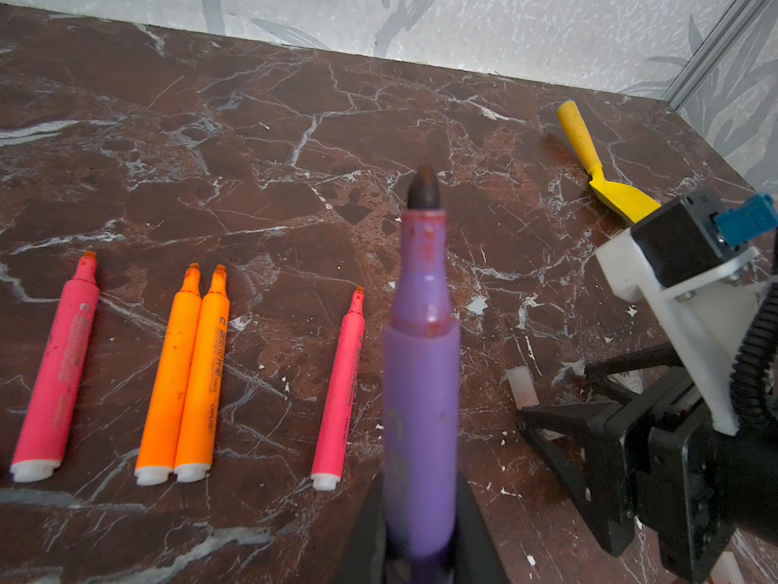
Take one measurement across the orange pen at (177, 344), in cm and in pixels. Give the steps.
Actual size ~ 12.1 cm
Endpoints: (151, 485), (193, 263)
Apparent size = sqrt((193 - 151)**2 + (485 - 263)**2) = 226 px
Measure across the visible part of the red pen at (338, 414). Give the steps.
Actual size ~ 11.9 cm
Endpoints: (323, 490), (363, 290)
Apparent size = sqrt((363 - 323)**2 + (490 - 290)**2) = 204 px
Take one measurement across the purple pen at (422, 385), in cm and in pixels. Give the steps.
Actual size ~ 1.2 cm
Endpoints: (383, 385), (458, 385)
Apparent size = 458 - 383 = 75 px
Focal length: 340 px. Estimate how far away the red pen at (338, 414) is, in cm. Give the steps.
Depth = focal length * actual size / apparent size = 340 * 11.9 / 204 = 19.8 cm
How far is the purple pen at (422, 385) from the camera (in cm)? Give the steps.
Depth = focal length * actual size / apparent size = 340 * 1.2 / 75 = 5.4 cm
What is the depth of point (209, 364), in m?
0.188
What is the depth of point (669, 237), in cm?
14.0
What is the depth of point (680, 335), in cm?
13.9
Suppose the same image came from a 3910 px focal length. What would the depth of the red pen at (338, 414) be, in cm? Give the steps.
Depth = focal length * actual size / apparent size = 3910 * 11.9 / 204 = 228.1 cm
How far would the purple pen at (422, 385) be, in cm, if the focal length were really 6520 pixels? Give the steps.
Depth = focal length * actual size / apparent size = 6520 * 1.2 / 75 = 104.3 cm
